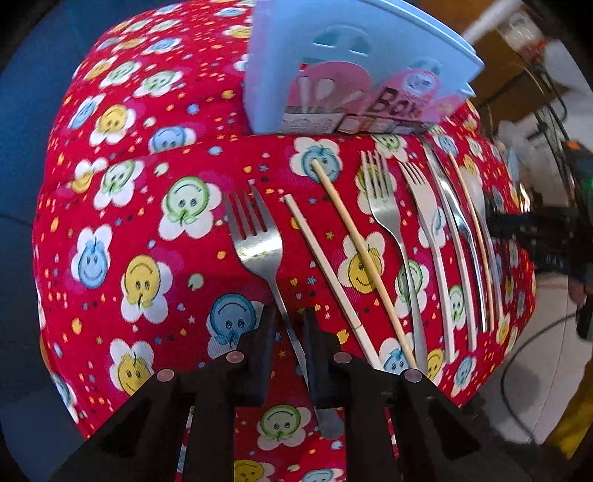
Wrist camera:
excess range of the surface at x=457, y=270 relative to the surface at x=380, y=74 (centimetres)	6.1
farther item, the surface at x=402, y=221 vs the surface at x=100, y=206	surface at x=402, y=221
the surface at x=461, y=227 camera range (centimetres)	16.3
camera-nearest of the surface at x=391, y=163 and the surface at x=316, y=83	surface at x=316, y=83
